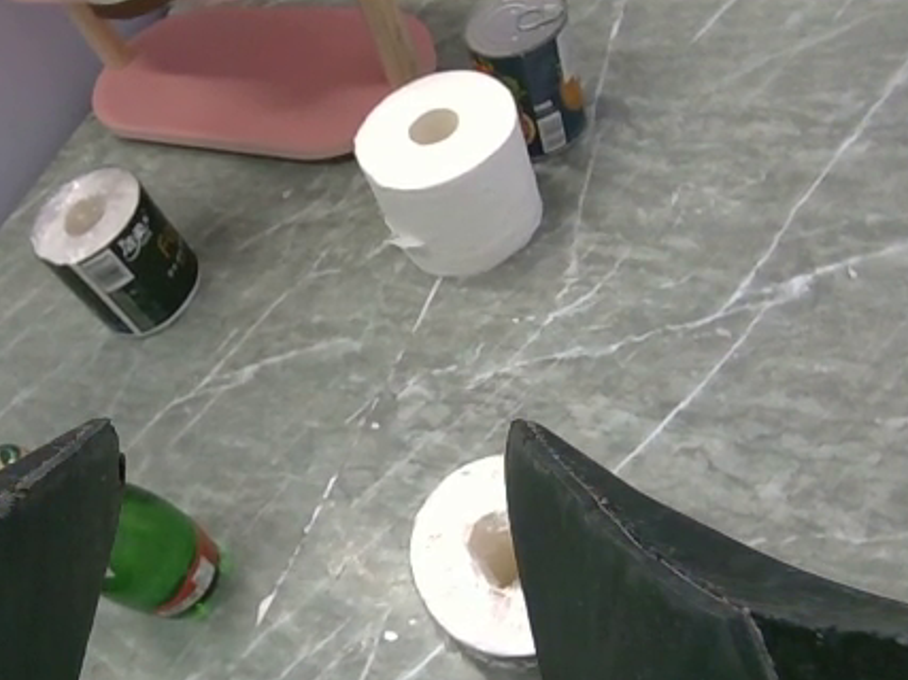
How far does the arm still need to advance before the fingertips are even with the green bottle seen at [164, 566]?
About 13.4 centimetres.
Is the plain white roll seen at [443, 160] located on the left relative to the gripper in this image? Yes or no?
No.
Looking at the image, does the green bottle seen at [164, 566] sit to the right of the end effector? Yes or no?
No.
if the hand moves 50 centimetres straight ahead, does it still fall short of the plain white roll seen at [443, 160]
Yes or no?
No.
